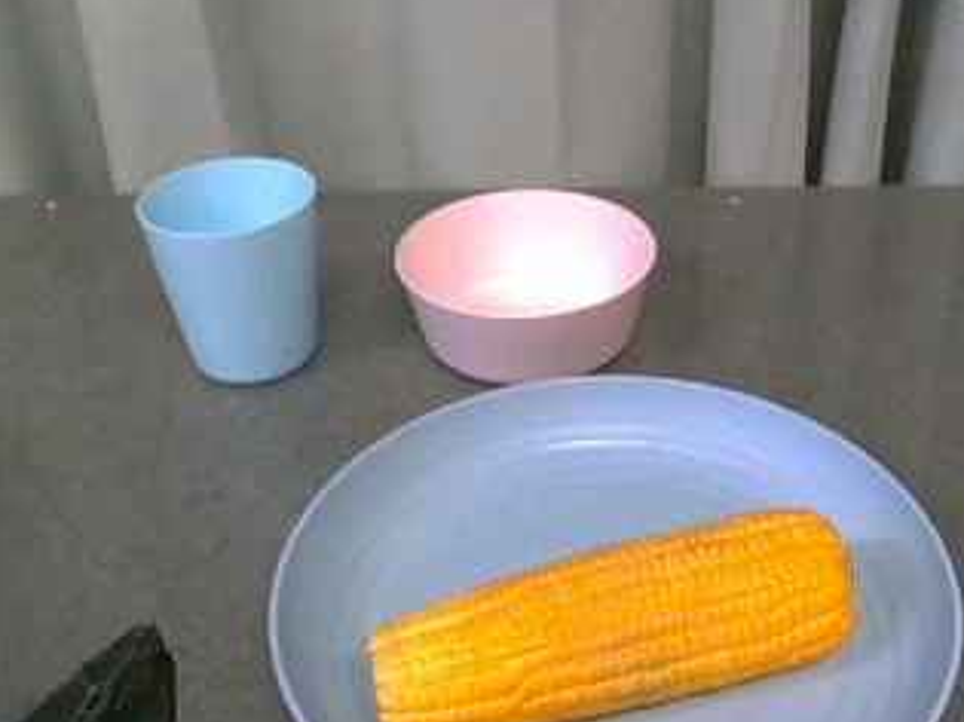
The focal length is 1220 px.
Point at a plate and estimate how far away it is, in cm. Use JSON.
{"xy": [500, 481], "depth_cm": 47.6}
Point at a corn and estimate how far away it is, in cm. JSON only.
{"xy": [717, 604], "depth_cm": 37.0}
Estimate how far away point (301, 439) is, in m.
0.518
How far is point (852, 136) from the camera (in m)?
0.704
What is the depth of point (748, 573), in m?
0.375
